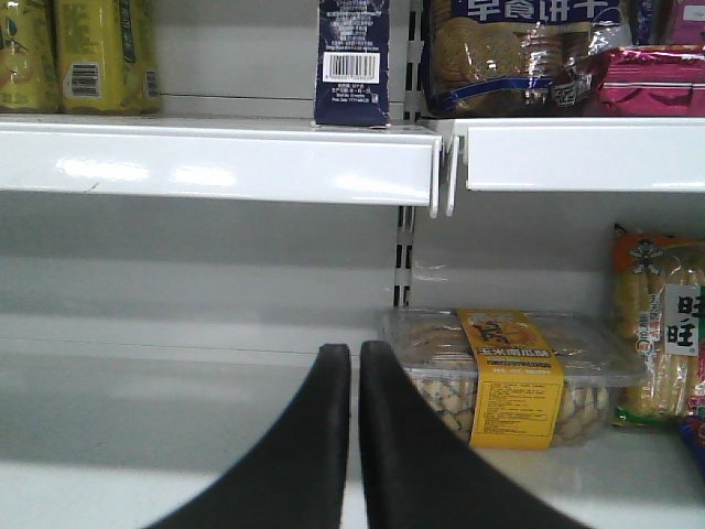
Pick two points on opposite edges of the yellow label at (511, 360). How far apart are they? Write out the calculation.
True size ~ 14.5 cm
Edge pixels: (506, 311), (521, 448)
Size in pixels = sqrt((521 - 506)**2 + (448 - 311)**2) = 138 px
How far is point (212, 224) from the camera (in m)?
0.632
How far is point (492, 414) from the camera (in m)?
0.493
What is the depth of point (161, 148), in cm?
25.4
